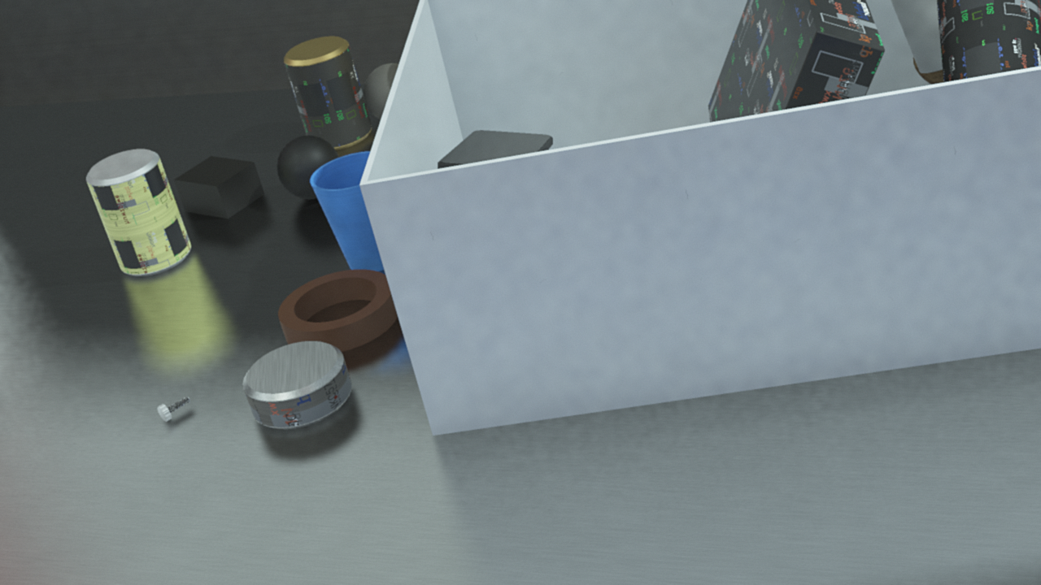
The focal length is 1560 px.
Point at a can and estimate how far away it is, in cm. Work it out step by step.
Position in the image: (139, 212)
Edges: (117, 154), (161, 272)
Apparent size = √((161 − 117)² + (272 − 154)²) = 126 px
Physical size ≈ 12.5 cm
Depth = focal length × physical size ÷ apparent size = 1560 × 12.5 ÷ 126 = 154.8 cm
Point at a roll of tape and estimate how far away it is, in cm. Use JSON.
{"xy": [335, 293], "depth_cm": 142.9}
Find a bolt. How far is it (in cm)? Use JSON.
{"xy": [169, 409], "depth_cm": 131.5}
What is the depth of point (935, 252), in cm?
110.7
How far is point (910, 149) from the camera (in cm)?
106.9
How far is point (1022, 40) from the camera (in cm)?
114.1
